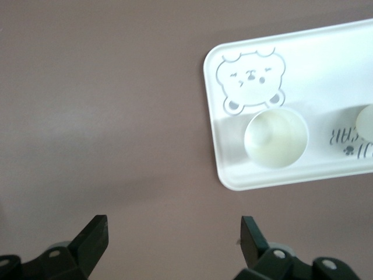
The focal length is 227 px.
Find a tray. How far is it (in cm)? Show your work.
Location: (326, 64)
Edges: (286, 33), (306, 180)
Size in pixels = √((306 - 286)² + (180 - 33)²) = 148 px
True size ≈ 22.4 cm
Depth = focal length · true size / size in pixels = 227 · 22.4 / 148 = 34.4 cm
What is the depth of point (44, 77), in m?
0.351
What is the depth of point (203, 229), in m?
0.381
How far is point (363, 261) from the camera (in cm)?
38.0
